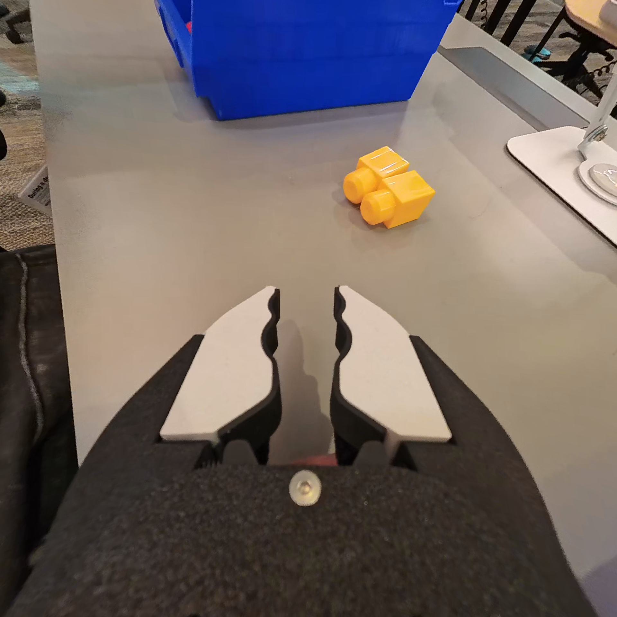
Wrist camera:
Looking at the surface at (222, 161) and the surface at (35, 197), the camera sits closer to the surface at (222, 161).
The estimated distance from the surface at (13, 246) to the surface at (228, 371) is 141 centimeters.
As far as I can tell, the surface at (113, 79) is 30 centimeters from the camera.
The z-distance from the camera to the surface at (228, 371) is 8 centimeters.
Looking at the surface at (13, 246) and the surface at (307, 134), what sits nearer the lens is the surface at (307, 134).
In the real scene, the surface at (222, 161) and the surface at (113, 79) are separated by 18 centimeters, point to point.
Measured from the camera, the surface at (496, 109) is 38 centimeters away.
